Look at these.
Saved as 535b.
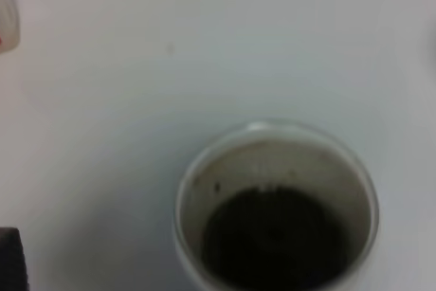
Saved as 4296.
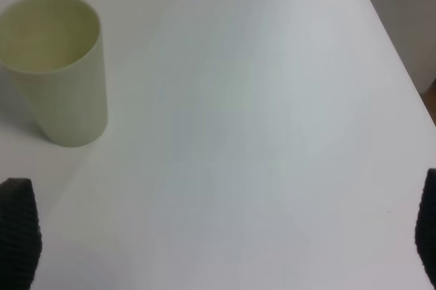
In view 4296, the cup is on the left.
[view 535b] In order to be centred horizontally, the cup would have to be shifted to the left.
